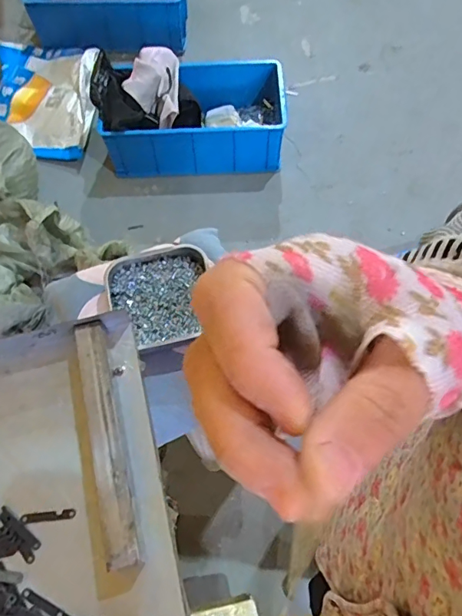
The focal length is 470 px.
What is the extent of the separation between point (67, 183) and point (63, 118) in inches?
9.77

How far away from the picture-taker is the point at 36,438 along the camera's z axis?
484mm

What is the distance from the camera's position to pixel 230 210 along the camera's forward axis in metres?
1.620

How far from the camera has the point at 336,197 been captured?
1.638 meters

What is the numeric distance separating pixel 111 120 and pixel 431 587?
1.532m

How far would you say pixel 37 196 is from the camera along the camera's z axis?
1.594 m

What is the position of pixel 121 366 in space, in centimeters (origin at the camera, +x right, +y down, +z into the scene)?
(-11.9, 6.4, 51.5)

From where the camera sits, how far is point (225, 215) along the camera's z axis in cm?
162.0

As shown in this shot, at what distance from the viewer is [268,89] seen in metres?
1.647

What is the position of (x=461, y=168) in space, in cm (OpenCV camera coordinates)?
(81.2, -49.0, 166.1)

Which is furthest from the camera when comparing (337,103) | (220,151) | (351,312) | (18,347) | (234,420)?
(337,103)

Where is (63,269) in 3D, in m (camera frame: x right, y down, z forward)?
(-0.523, -0.119, 1.473)

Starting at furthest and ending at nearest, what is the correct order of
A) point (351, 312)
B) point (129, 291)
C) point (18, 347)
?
point (129, 291), point (18, 347), point (351, 312)

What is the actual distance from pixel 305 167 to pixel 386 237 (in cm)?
37.7

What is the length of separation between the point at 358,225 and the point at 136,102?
84.8 centimetres

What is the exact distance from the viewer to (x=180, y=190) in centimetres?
160.7

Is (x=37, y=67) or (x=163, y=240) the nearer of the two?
(x=163, y=240)

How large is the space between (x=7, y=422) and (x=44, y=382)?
5.3 cm

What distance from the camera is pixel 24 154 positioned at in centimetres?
150.5

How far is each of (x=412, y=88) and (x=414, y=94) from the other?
2.0cm

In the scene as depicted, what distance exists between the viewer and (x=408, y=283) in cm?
15.0

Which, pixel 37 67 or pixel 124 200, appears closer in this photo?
pixel 124 200

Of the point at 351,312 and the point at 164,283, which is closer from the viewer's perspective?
the point at 351,312
